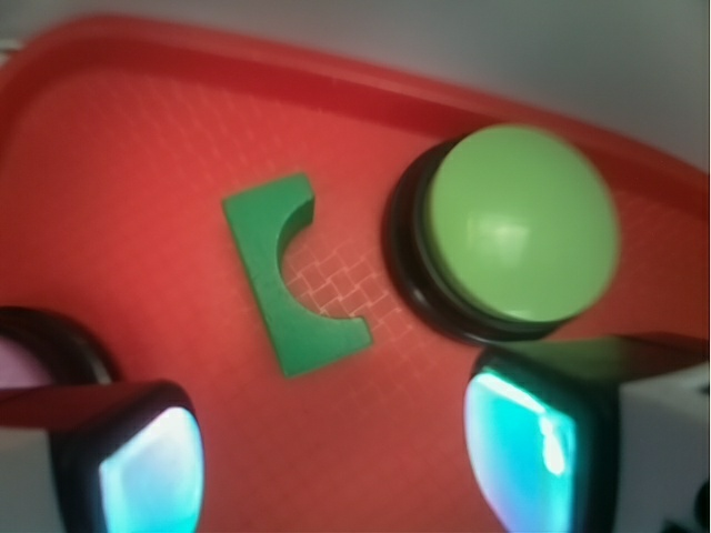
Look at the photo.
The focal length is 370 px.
Q1. Give me the depth of the spot at pixel (457, 484).
A1. The spot at pixel (457, 484) has a depth from the camera of 13.0 centimeters.

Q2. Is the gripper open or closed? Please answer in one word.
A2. Open

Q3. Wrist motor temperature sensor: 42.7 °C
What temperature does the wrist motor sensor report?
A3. The wrist motor sensor reports a temperature of 42.7 °C.

Q4. Say which is more distant from the camera: the spot at pixel (103, 304) or the block @ (268, 291).
A4. Checking the spot at pixel (103, 304) against the block @ (268, 291), the farther from the camera turns out to be the spot at pixel (103, 304).

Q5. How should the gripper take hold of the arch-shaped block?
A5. It should grasp the block gently across its straight outer edge and its curved cut-out, keeping clear of the nearby button.

Q6. In this picture, how far from the camera is the spot at pixel (537, 207)?
A6. The distance from the camera to the spot at pixel (537, 207) is 11.3 centimeters.

Q7. Is the spot at pixel (393, 143) more remote from the camera than the green button @ (523, 224)?
A7. yes

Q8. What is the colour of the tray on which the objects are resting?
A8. Red

